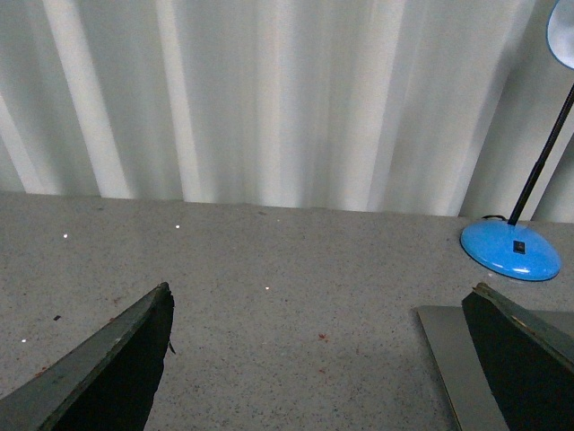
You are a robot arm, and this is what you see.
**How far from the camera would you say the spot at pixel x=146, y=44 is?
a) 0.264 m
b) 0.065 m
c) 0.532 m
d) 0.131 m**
c)

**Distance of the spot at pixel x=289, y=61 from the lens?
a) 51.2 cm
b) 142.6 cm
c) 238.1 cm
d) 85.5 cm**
a)

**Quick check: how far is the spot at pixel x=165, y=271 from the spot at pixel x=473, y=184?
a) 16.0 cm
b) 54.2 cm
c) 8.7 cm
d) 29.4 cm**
b)

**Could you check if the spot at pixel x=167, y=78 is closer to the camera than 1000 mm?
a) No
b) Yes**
b)

